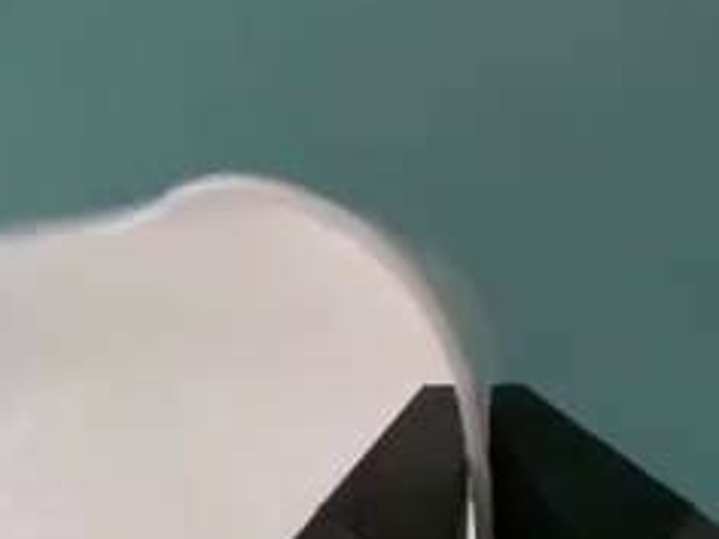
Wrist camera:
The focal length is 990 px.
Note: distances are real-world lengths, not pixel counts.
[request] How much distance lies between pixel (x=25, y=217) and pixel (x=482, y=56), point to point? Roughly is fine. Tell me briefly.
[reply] Straight line: 142 mm.
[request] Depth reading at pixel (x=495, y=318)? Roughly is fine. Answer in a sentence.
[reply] It's roughly 260 mm from the lens.
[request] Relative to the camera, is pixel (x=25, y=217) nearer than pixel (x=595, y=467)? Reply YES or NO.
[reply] NO
